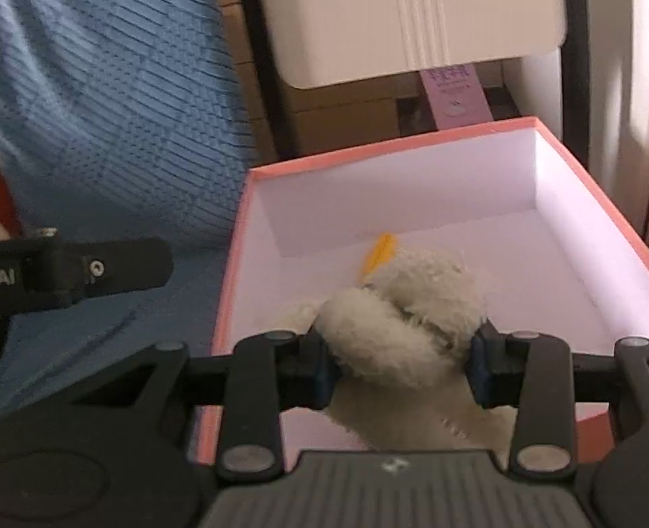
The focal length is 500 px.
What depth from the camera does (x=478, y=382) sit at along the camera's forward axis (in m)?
0.096

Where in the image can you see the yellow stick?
(378,252)

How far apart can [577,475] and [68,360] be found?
624 millimetres

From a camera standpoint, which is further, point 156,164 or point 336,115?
point 336,115

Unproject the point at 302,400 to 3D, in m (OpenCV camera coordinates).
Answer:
(-0.005, 0.027, 0.096)

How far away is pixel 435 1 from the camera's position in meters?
0.381

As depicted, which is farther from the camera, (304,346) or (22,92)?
(22,92)

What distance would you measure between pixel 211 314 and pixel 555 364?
0.522 m

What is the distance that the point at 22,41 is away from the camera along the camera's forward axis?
1.437 ft

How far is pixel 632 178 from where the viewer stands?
527mm

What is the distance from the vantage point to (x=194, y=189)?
50.8 centimetres

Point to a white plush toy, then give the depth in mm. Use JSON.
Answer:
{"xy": [409, 309], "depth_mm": 112}

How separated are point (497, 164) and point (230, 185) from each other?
0.273 metres

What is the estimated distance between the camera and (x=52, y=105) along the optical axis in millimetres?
477

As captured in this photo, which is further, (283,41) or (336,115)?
(336,115)

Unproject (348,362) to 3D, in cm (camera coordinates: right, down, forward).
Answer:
(0.5, 2.2, 10.9)

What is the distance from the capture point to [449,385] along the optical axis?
0.110 metres

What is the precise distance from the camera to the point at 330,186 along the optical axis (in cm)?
49.2

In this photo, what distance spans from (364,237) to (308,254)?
62 mm
